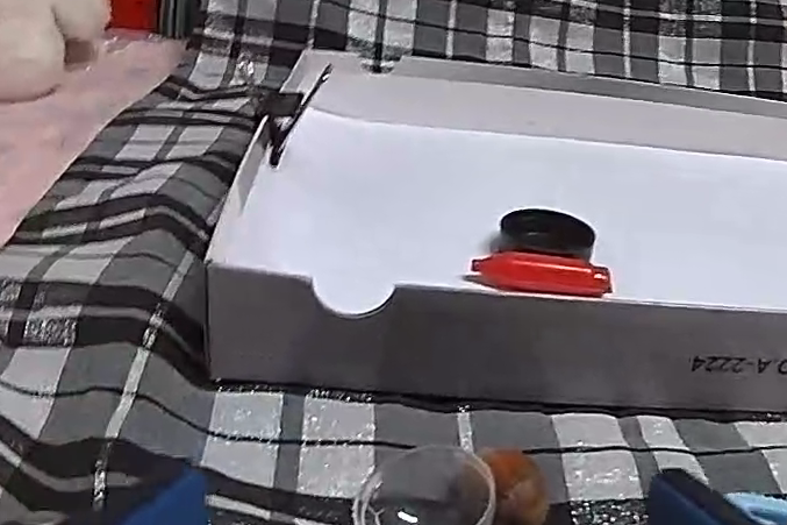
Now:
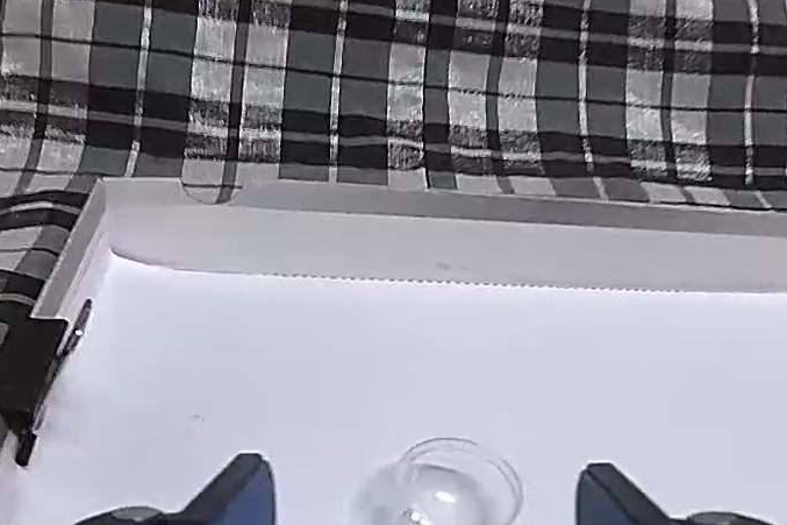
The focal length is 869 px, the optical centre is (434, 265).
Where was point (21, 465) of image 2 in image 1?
[272, 170]
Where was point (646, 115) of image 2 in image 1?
[674, 68]
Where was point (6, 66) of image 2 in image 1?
[212, 6]
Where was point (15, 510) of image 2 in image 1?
[272, 184]
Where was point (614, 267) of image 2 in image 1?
[648, 130]
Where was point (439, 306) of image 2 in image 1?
[531, 143]
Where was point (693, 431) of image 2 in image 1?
[703, 206]
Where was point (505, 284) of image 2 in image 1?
[574, 138]
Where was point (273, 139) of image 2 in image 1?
hidden
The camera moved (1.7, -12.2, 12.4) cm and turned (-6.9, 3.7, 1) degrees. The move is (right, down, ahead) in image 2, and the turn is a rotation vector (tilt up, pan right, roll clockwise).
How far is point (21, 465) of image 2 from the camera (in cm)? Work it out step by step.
Same point in image 1: (272, 170)
Lens distortion: too large to triangulate
Depth by eye ≈ 18.7 cm
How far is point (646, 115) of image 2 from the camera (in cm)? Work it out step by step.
Same point in image 1: (674, 68)
Lens distortion: too large to triangulate
Depth by eye ≈ 40.0 cm
